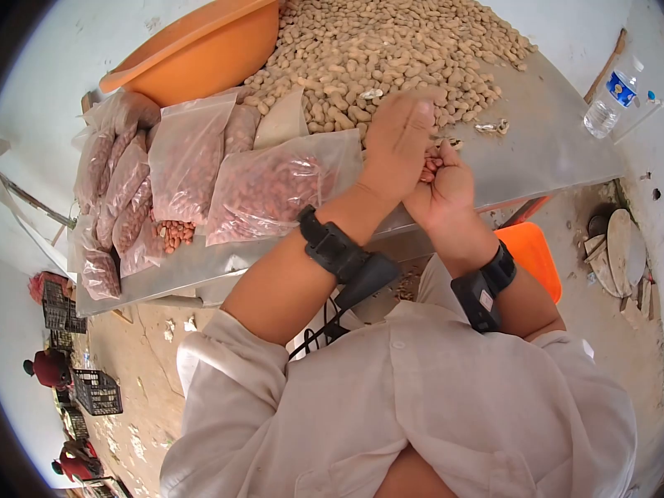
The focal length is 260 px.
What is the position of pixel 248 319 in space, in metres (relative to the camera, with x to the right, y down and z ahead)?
(-0.080, 0.067, 0.228)

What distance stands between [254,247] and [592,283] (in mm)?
1660

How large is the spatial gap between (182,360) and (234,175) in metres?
0.247

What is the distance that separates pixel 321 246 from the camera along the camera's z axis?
22.8cm

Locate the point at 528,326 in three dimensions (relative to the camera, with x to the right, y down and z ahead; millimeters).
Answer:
(218, 89, 213)

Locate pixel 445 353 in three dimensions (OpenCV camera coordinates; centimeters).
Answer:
(10.0, 9.4, 19.7)

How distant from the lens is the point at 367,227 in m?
0.234

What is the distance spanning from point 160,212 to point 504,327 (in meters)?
0.515

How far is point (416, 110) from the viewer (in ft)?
0.633

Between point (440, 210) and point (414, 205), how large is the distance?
0.102 ft

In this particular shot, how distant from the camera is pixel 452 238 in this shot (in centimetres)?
23.9

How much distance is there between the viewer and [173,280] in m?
0.373

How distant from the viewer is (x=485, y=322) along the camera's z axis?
0.219m

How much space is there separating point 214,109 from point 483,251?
439mm

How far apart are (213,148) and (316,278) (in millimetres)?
274

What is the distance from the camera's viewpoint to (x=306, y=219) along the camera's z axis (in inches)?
9.57

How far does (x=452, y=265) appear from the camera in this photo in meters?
0.250

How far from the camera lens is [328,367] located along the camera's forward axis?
0.218 meters
